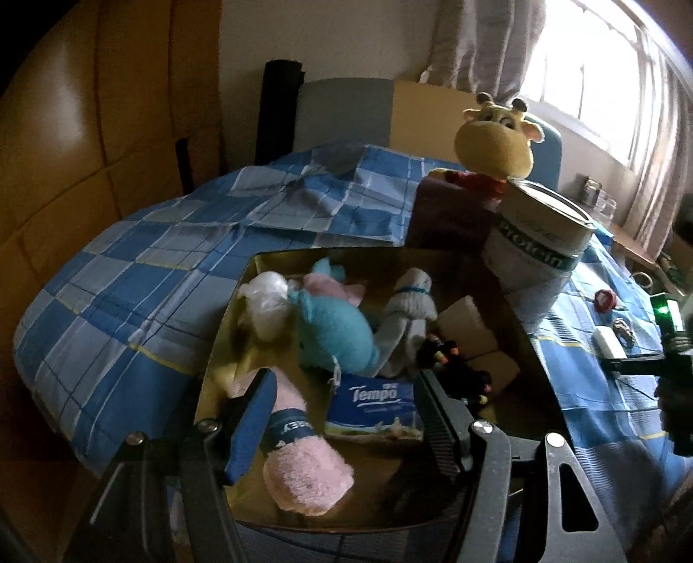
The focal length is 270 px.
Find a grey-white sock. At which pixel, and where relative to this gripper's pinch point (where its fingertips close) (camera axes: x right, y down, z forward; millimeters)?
(403, 320), offset (56, -18, 117)

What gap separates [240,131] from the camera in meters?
1.11

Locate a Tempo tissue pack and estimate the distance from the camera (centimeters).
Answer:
[373,407], 18.8 centimeters

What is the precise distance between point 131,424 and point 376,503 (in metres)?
0.23

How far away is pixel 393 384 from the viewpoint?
201mm

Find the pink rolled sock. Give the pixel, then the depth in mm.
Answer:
(299, 459), 147 mm

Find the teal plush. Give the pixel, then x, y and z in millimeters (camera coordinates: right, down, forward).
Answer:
(338,338), at (-4, 27, 197)

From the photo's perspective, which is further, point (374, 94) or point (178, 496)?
point (374, 94)

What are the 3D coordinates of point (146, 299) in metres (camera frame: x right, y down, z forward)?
(-0.291, -0.005, 0.312)

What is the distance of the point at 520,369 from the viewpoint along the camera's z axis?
0.21 meters

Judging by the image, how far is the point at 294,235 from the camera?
1.385ft

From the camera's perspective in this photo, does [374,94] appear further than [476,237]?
Yes

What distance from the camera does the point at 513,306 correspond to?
0.874 feet

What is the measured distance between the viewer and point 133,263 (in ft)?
1.25

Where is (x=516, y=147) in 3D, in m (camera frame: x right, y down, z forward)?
(0.212, -0.190, 0.234)

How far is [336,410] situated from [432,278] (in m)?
0.22

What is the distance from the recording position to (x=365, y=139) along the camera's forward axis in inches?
33.26

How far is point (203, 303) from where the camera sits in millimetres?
311

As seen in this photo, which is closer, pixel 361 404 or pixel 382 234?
pixel 361 404

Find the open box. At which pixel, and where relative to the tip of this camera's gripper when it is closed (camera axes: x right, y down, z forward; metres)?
[230, 314], offset (-0.107, -0.023, 0.104)

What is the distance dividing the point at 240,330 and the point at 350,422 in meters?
0.14

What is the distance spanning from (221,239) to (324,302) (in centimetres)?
31.0
